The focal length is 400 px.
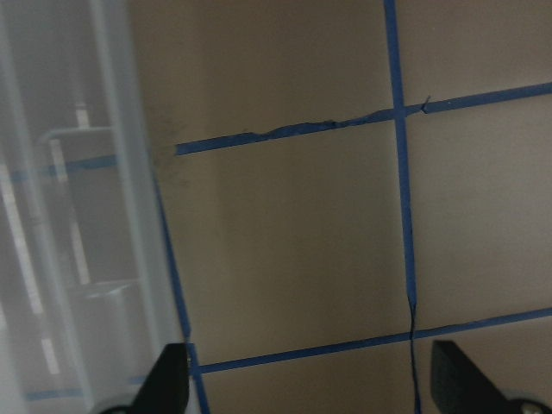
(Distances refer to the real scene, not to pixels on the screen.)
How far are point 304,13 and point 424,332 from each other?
34.6cm

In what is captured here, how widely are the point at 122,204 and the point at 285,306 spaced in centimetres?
19.4

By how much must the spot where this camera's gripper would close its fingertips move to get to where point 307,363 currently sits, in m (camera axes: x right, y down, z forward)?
(0.018, 0.115, 0.279)

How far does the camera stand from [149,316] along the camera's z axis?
16.37 inches

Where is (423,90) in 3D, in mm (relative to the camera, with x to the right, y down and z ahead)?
(131, -105, 365)

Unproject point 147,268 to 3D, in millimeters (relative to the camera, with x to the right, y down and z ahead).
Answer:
(-134, 65, 402)

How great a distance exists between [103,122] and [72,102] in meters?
0.031

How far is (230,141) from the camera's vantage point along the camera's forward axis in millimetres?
371

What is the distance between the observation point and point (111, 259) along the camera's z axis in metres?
0.398

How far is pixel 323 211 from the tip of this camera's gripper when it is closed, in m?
0.242

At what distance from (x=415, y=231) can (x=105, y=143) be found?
0.311 m

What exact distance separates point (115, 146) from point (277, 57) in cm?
16.9

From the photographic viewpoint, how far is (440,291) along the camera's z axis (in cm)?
42.1

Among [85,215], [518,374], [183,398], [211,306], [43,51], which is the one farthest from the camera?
[518,374]

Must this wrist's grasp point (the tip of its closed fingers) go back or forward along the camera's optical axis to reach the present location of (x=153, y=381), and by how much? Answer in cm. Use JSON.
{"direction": "back", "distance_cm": 4.2}

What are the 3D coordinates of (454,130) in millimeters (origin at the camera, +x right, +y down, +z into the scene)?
(164, -70, 376)

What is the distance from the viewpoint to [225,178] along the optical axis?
0.381 m

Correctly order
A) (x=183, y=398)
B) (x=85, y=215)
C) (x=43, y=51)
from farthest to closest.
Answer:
1. (x=85, y=215)
2. (x=43, y=51)
3. (x=183, y=398)

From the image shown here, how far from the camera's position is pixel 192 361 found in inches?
17.05

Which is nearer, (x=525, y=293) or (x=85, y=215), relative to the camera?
(x=85, y=215)

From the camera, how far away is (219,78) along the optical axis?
356mm

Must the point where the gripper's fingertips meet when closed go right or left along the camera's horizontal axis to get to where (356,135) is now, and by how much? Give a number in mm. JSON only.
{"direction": "right", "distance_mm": 60}

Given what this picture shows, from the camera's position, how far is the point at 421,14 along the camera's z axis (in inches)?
13.70

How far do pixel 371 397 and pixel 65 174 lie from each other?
0.401 m

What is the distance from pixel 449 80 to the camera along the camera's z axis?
364 millimetres

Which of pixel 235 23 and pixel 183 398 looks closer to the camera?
pixel 183 398

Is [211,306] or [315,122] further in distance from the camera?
[211,306]
